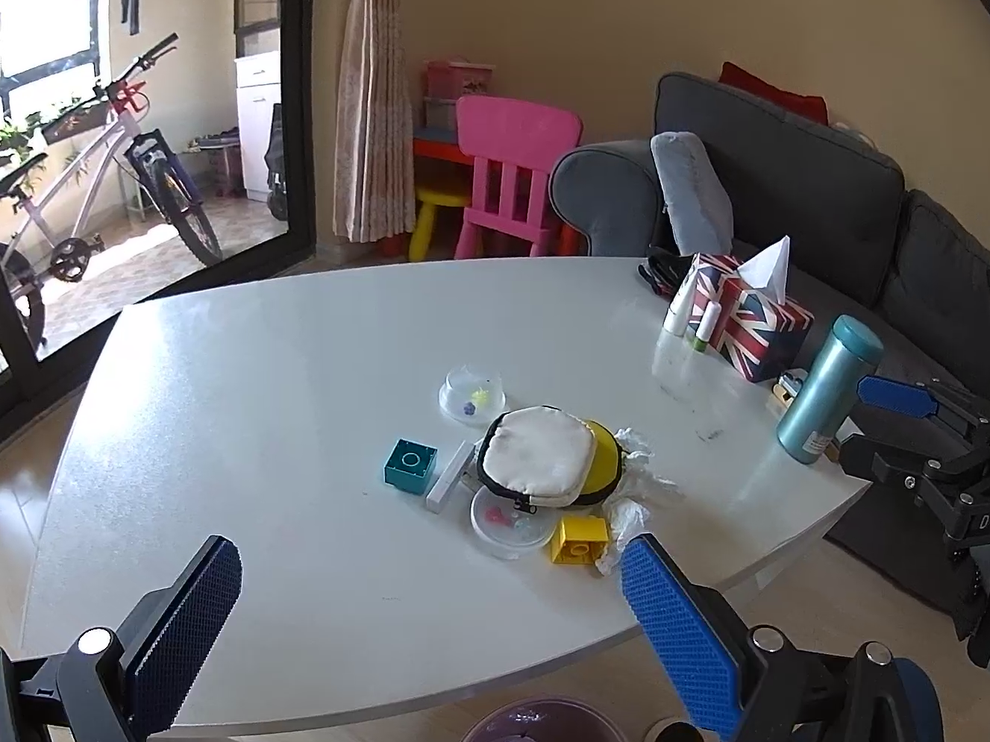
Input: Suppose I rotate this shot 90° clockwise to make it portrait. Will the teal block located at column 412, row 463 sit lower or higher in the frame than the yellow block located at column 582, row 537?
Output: higher
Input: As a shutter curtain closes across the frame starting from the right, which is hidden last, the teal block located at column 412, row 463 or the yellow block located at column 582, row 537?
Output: the teal block
